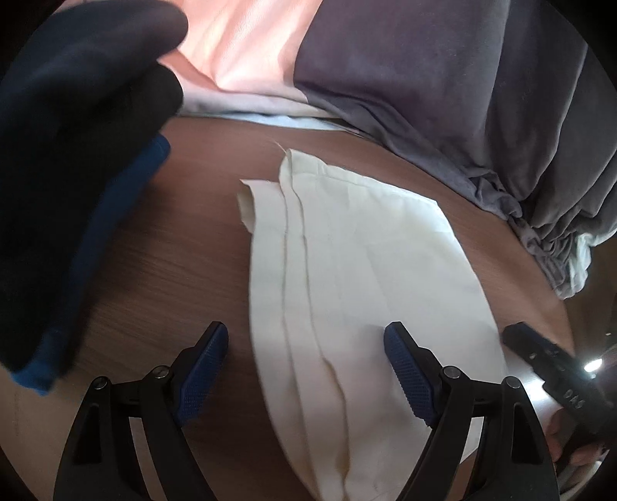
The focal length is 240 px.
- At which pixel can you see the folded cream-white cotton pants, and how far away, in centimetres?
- [359, 270], 16.5 cm
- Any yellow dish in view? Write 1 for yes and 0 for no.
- 0
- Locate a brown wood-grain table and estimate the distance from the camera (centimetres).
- [185, 239], 16.0 cm
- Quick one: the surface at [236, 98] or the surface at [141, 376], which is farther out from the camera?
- The surface at [236, 98] is deeper.
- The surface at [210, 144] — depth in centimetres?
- Approximately 22.0 cm.
